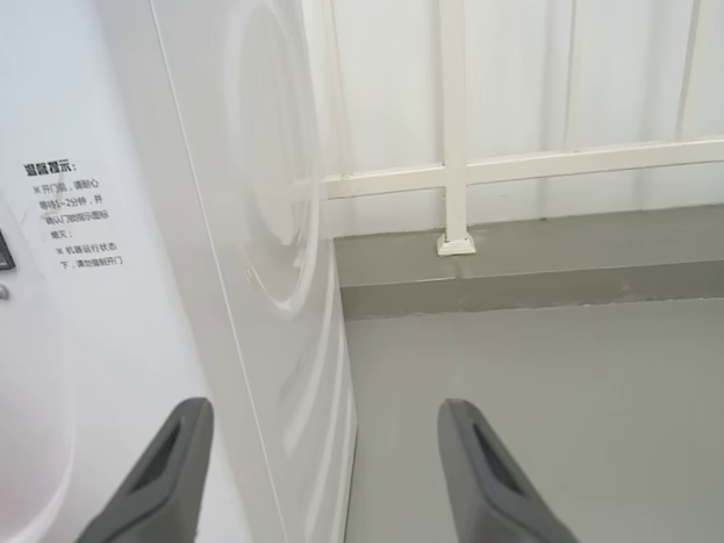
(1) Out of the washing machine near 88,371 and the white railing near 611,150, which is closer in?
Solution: Going with the washing machine.
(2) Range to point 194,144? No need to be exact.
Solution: Roughly 28 cm.
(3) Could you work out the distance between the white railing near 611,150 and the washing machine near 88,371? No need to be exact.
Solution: Best guess: 112 cm.
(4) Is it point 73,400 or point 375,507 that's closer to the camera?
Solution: Should be point 73,400.
